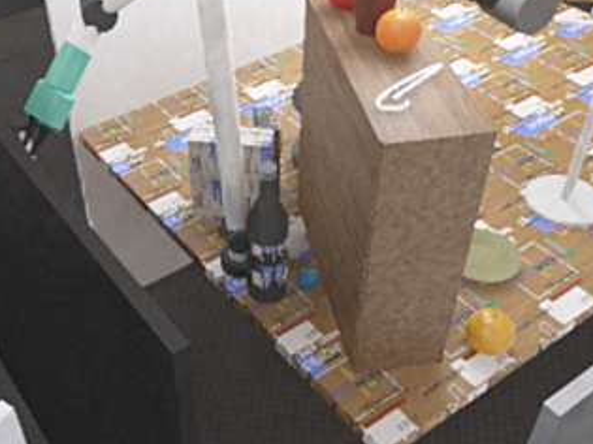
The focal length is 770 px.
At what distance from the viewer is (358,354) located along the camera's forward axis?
1333mm

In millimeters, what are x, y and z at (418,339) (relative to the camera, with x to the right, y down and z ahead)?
(201, 195, 1337)

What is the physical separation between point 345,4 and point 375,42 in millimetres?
98

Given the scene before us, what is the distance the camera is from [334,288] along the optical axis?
1.428 meters

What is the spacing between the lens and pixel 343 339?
1.402 metres

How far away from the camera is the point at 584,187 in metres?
1.738

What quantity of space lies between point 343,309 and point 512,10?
60.5 cm

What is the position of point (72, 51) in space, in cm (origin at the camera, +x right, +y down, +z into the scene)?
(-35.6, -27.3, 119.0)

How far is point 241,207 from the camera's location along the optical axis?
1414mm

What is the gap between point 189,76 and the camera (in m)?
1.999

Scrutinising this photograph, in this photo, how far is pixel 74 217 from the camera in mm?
859

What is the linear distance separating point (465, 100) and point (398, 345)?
442 millimetres

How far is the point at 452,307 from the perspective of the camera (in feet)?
4.252

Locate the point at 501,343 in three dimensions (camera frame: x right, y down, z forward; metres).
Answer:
(0.340, 0.202, 1.365)

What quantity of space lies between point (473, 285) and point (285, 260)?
37.4cm

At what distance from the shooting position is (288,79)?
6.747ft
